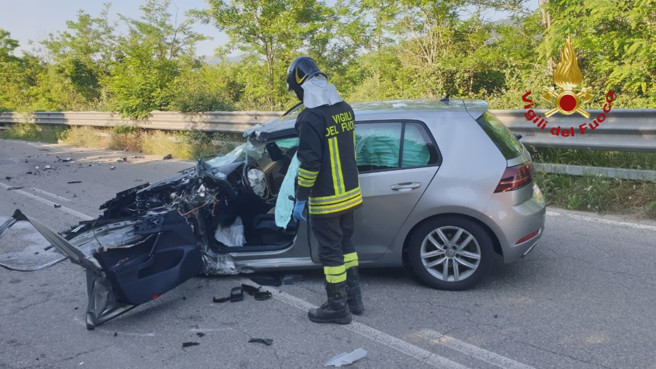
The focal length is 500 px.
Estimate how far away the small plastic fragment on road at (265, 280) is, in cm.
435.2
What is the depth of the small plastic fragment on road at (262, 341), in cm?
334.4
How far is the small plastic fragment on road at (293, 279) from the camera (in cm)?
433.6
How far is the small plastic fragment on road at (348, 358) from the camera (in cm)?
305.7
